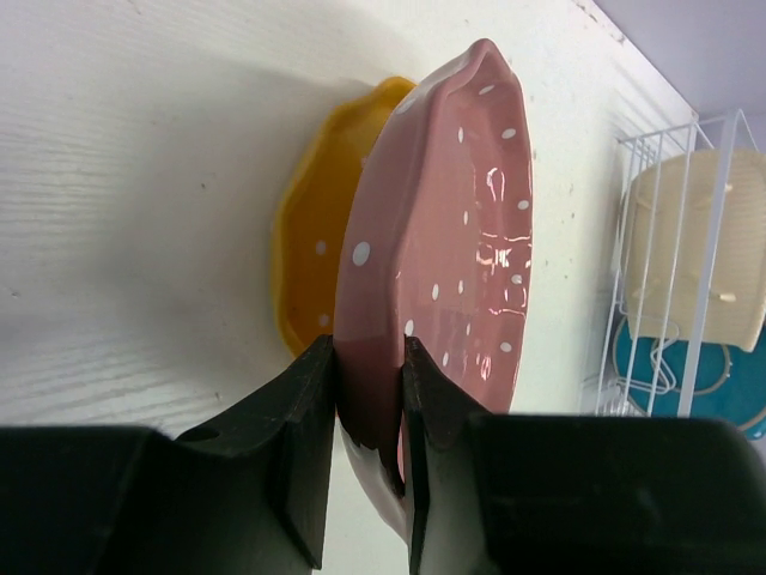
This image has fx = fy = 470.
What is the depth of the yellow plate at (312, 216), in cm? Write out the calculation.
True span ~ 12.1 cm
Opposite edges: (282, 337), (363, 97)
Apparent span = sqrt((363 - 282)**2 + (337 - 97)**2) = 253 px
Distance from the camera = focal length * true span / apparent span = 470 * 12.1 / 253 = 22.5 cm
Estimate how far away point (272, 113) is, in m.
0.209
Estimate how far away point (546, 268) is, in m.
0.443
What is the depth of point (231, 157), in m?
0.198
